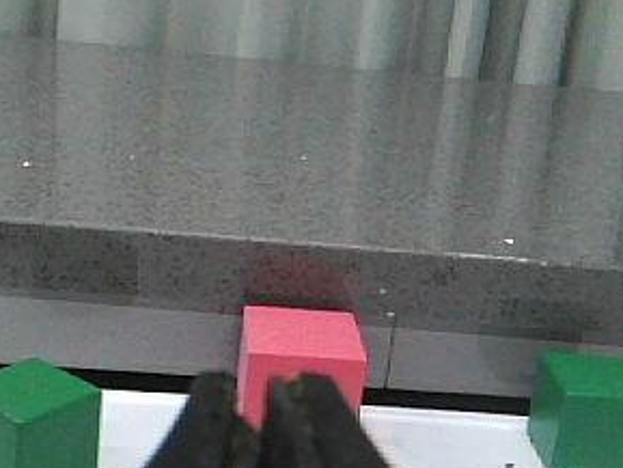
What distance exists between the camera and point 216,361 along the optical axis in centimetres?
59.5

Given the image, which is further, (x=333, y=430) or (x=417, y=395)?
(x=417, y=395)

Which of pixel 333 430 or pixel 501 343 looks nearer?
pixel 333 430

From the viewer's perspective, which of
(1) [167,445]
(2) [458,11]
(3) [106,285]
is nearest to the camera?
(1) [167,445]

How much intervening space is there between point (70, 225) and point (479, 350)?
23.8 cm

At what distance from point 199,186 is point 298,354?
0.178 m

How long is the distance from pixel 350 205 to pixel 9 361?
22.1 cm

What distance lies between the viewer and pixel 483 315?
23.34 inches

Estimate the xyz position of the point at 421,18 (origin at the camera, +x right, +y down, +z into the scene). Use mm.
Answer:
(125, -246, 1204)

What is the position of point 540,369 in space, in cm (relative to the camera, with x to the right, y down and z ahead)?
(12.3, 7.3, 57.9)

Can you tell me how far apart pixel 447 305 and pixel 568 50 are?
735 millimetres

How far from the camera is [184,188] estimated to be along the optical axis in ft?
2.122

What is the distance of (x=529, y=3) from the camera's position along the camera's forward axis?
1.193 metres

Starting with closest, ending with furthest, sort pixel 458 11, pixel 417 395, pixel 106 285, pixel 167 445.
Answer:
pixel 167 445
pixel 106 285
pixel 417 395
pixel 458 11

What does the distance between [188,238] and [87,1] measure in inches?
26.02

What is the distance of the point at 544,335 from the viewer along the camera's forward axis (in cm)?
60.0

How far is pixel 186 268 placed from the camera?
57.1cm

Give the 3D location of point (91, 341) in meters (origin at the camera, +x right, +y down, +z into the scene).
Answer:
(-0.122, 0.060, 0.586)

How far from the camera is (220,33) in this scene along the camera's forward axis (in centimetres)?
117.7

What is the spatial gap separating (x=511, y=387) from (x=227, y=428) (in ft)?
1.723

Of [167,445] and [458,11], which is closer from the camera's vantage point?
[167,445]

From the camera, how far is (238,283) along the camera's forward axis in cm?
57.6

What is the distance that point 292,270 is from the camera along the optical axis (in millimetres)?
575
